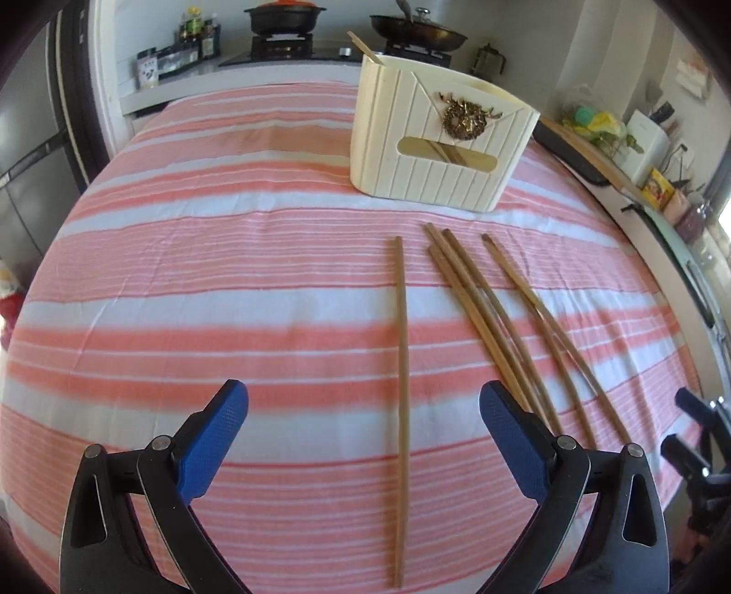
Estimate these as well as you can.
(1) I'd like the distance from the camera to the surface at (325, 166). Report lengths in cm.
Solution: 27.0
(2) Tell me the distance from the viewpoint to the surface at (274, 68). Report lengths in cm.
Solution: 43.5
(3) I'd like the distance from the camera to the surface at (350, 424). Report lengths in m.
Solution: 0.138
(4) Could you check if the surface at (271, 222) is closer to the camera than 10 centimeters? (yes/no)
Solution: No.
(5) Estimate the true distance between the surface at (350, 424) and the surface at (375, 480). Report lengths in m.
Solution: 0.033
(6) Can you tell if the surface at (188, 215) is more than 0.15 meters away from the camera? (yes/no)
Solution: Yes.
